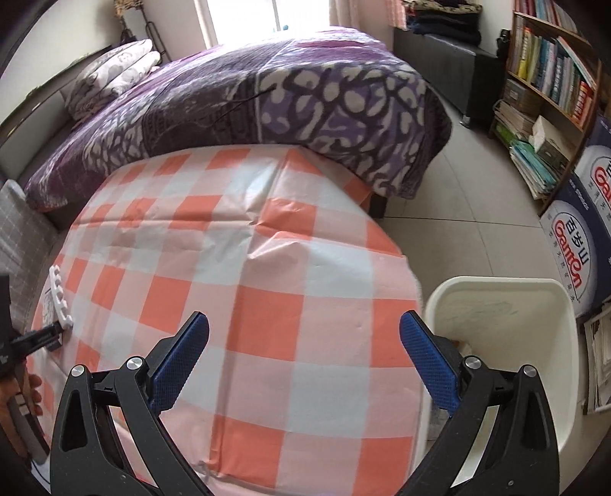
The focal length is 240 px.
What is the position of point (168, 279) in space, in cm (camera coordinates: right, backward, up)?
(-14.2, -21.2, -3.1)

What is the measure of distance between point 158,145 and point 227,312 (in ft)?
1.290

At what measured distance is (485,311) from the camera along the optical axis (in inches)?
8.47

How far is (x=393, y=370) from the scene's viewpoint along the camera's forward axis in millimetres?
149

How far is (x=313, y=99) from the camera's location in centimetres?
30.6

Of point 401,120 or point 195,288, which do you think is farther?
point 401,120

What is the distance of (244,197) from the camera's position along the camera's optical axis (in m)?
0.255

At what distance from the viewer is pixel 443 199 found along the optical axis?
0.569 metres

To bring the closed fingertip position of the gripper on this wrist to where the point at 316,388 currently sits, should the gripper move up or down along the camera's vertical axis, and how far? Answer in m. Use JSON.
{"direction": "down", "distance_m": 0.065}

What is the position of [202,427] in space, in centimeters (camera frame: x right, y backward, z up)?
(-8.2, -13.4, -14.3)

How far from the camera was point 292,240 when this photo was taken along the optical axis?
8.70 inches

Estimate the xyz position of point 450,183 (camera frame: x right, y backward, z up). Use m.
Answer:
(0.442, -0.602, 0.201)

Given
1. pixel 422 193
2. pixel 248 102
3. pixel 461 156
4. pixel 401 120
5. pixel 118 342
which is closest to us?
pixel 118 342

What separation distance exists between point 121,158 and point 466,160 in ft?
3.451

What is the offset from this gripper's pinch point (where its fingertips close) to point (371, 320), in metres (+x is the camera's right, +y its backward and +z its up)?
(0.050, -0.044, -0.019)

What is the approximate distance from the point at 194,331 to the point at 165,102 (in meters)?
0.467

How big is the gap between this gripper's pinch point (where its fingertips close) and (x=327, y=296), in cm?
6.1

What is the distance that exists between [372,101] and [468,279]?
27.6 centimetres

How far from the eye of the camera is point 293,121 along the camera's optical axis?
328 mm

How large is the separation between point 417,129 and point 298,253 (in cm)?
28.4

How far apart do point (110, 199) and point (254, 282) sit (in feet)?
1.150

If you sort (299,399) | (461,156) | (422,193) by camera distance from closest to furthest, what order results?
(299,399)
(422,193)
(461,156)

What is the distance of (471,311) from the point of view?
218 mm

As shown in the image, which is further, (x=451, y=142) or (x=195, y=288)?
(x=451, y=142)

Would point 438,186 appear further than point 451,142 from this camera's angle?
No

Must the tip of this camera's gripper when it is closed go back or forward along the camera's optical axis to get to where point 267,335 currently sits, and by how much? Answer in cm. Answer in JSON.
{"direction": "forward", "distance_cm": 4.5}

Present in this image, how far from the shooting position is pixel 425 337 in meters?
0.084
